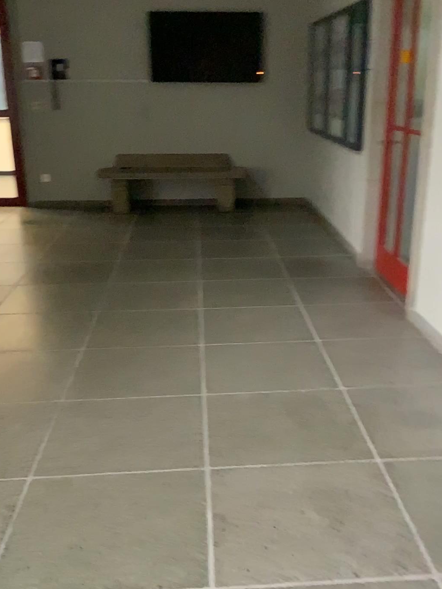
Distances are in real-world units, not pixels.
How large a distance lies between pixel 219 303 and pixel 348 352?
117 centimetres

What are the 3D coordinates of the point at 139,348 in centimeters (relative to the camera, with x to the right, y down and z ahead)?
(-46, 31, 387)

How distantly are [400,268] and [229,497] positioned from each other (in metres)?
2.47

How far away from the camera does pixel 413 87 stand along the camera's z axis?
13.6 feet

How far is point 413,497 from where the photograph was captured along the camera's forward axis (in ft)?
7.99

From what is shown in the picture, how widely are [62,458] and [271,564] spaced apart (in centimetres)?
105

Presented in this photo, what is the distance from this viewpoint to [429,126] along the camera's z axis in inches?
154

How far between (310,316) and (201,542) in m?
2.33

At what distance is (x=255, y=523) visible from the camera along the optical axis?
232 centimetres

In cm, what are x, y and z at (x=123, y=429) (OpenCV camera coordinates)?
(-43, 59, 298)

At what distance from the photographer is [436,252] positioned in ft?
12.5

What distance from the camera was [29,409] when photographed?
3.18 metres

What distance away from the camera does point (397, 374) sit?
11.4ft

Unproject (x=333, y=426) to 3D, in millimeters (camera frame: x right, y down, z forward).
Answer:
(492, 579, 2961)

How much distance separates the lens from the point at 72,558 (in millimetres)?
2159

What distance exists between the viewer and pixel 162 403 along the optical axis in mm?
3212
